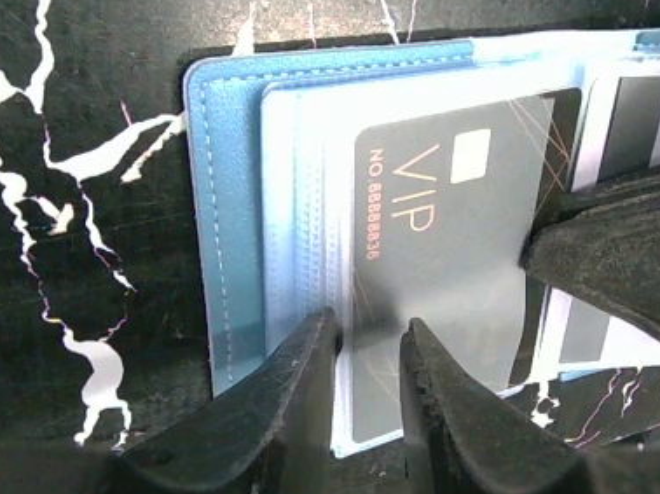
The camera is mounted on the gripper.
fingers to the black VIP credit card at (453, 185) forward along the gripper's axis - 1.9 centimeters
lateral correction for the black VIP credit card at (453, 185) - right
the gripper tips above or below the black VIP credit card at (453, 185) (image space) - below
